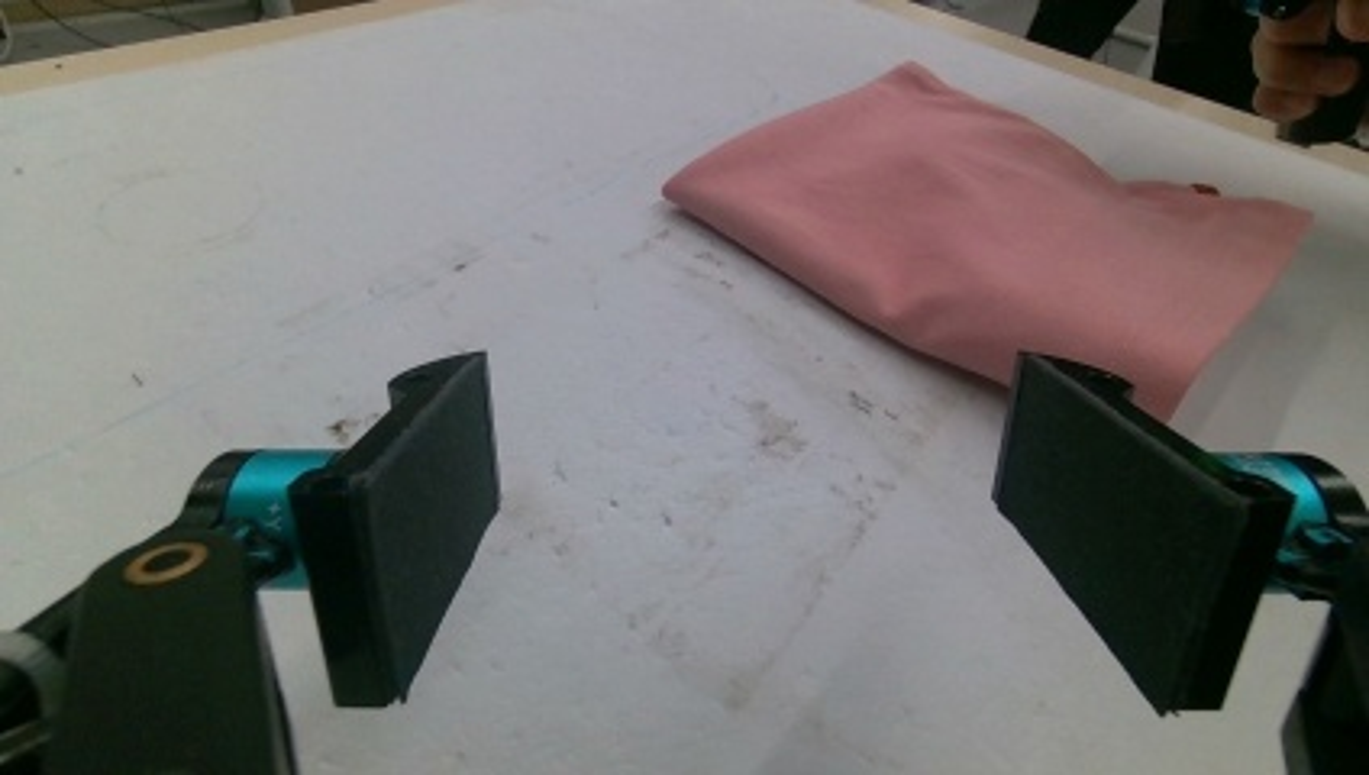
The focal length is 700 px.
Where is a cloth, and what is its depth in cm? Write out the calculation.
Position in the image: (983, 227)
Edge pixels: (730, 138), (1235, 328)
Apparent size = √((1235 - 730)² + (328 - 138)²) = 540 px
Real size ≈ 18.3 cm
Depth = focal length · real size / apparent size = 700 · 18.3 / 540 = 23.7 cm
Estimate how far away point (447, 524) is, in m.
0.088
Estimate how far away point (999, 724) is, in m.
0.148
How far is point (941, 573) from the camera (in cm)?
17.3
